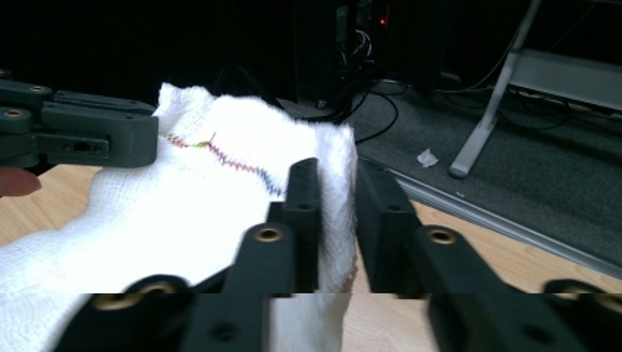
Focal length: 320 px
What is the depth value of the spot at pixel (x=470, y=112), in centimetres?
160.7 cm
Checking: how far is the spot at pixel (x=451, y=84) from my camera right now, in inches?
71.2 in
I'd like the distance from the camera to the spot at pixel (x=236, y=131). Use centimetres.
15.1 cm
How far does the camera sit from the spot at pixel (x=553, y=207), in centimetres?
113.9 cm
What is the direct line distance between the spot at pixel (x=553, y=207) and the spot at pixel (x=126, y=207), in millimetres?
1390 mm
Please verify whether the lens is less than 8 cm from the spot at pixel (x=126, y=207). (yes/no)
no
